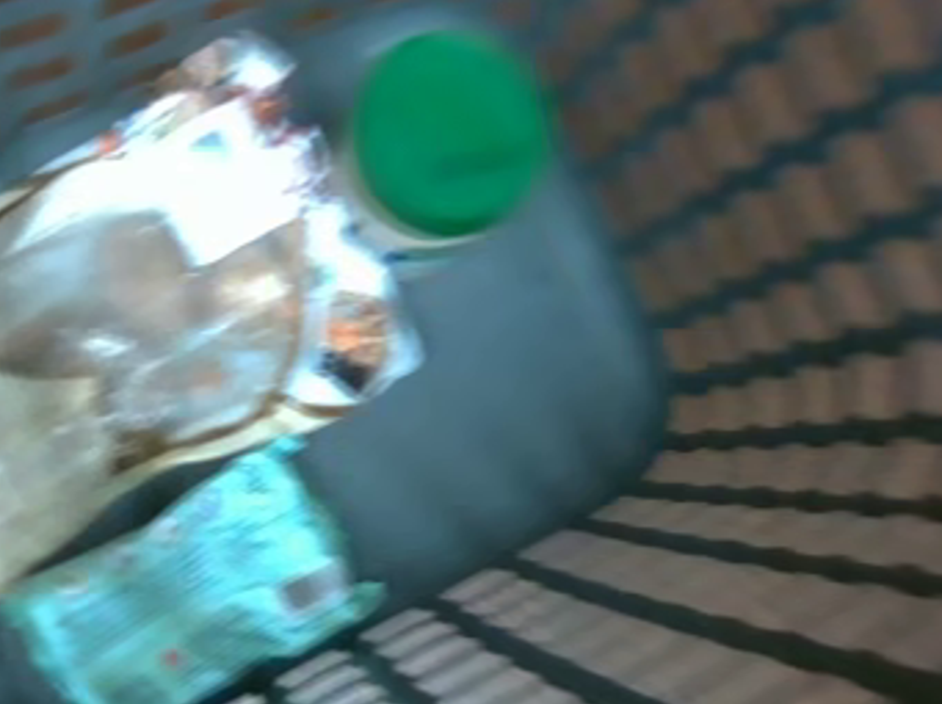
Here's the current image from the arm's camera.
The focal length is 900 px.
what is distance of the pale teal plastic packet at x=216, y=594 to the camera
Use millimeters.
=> The pale teal plastic packet at x=216, y=594 sits about 341mm away.
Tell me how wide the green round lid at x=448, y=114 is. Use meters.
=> roughly 0.068m
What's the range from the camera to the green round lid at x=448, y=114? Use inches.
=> The camera is 12.0in from the green round lid at x=448, y=114.
